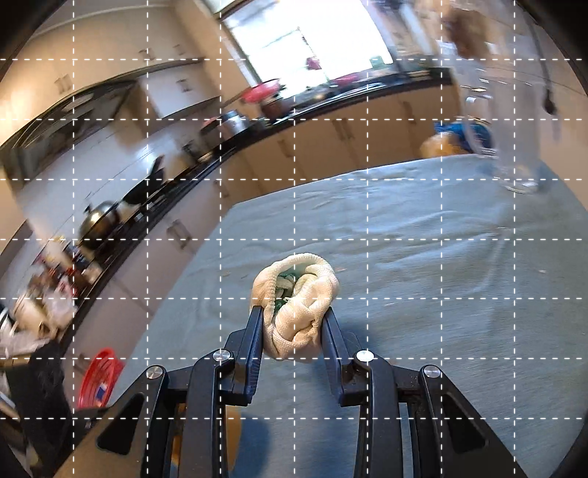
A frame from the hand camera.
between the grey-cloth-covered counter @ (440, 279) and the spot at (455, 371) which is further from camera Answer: the grey-cloth-covered counter @ (440, 279)
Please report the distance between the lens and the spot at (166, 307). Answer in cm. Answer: 34.9 centimetres
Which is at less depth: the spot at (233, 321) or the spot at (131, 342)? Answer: the spot at (233, 321)
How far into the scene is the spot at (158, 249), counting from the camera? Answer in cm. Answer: 91.9 centimetres
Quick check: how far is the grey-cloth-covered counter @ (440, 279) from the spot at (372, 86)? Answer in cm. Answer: 136.9 centimetres
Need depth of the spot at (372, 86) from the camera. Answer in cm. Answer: 101.1 centimetres
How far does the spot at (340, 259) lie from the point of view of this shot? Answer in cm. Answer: 25.3 centimetres
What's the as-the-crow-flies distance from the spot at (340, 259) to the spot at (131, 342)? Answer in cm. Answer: 95.8 centimetres
